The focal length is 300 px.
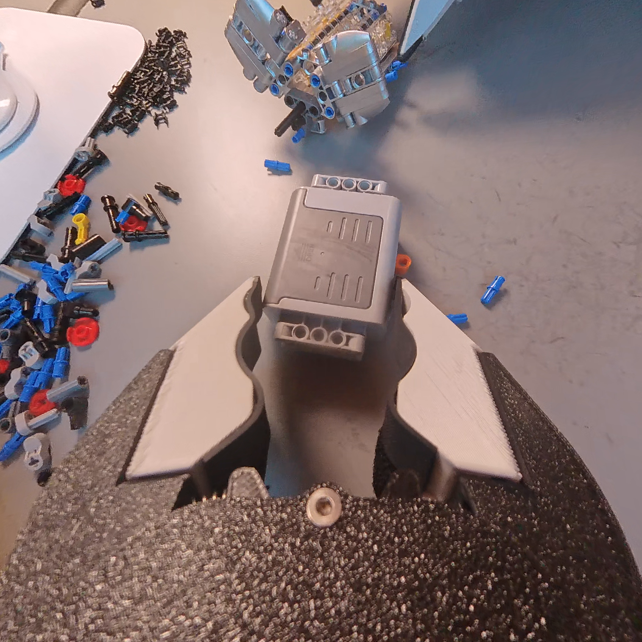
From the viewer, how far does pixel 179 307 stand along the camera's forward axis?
17.1 cm

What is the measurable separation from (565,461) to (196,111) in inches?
10.53

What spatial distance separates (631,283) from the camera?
15.2cm

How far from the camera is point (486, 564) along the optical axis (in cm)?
4.6

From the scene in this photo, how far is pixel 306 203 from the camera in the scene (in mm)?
150

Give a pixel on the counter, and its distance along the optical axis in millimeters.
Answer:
(536, 186), 172 millimeters

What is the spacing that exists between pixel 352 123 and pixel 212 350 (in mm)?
152

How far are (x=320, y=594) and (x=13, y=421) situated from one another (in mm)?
187

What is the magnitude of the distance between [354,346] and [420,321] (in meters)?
0.036

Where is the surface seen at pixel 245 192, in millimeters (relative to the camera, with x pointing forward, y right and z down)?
(189, -47, -81)

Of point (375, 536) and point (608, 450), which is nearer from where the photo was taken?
point (375, 536)

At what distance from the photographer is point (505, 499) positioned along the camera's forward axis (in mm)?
57

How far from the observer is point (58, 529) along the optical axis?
0.055 meters

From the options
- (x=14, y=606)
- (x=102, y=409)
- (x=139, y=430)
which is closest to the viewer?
(x=14, y=606)

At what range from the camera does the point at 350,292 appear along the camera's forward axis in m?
0.134

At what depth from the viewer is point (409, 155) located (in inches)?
7.32

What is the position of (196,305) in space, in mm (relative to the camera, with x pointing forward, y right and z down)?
(171, -69, -9)

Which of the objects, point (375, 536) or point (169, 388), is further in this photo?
point (169, 388)
